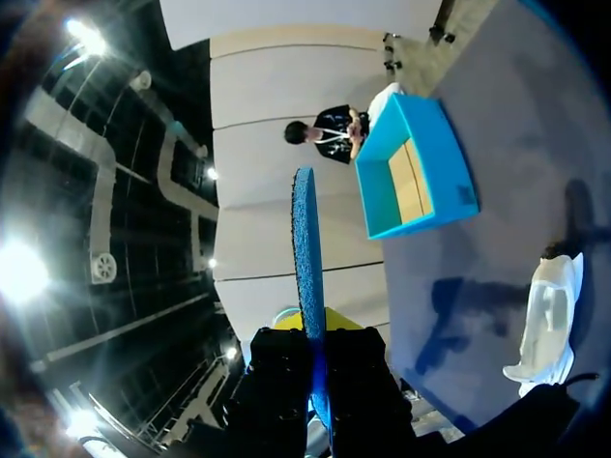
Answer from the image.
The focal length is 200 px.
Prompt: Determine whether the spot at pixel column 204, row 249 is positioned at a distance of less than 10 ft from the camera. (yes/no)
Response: No

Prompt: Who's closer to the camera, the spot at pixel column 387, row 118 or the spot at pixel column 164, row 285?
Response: The spot at pixel column 387, row 118

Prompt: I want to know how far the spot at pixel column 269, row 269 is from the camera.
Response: 5.3 ft

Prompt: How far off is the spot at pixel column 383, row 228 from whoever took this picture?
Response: 2.2 ft

